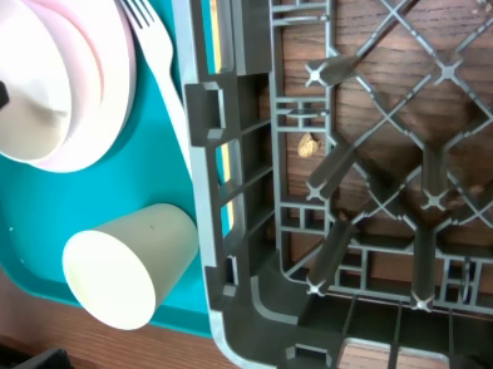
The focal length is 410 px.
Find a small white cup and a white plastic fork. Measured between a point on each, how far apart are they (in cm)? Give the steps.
Small white cup: at (128, 256), depth ≈ 26.3 cm
White plastic fork: at (146, 21), depth ≈ 27.9 cm
Offset across the image ≈ 16.0 cm
Depth offset = 27.9 - 26.3 = 1.6 cm
Distance = √(offset across the image² + depth offset²) = √(16.0² + 1.6²) = 16.1 cm
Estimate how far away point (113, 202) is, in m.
0.36
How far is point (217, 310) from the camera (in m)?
0.23
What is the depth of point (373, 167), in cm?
26.8
